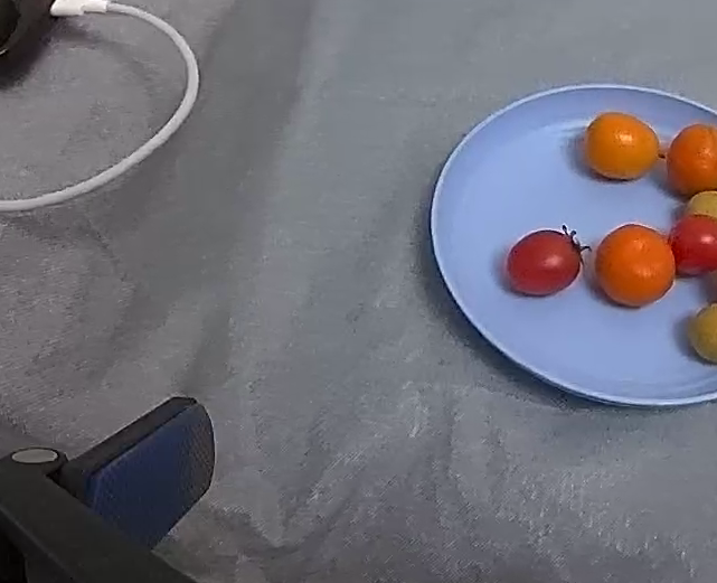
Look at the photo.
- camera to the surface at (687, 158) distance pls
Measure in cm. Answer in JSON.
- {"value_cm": 39.4}
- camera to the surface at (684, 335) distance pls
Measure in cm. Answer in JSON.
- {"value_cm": 36.2}
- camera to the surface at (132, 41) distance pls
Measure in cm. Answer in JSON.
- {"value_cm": 31.4}
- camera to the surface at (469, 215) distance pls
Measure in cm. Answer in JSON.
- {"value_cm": 40.5}
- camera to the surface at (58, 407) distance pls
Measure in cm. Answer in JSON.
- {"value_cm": 26.4}
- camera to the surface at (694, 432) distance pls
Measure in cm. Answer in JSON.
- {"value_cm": 33.5}
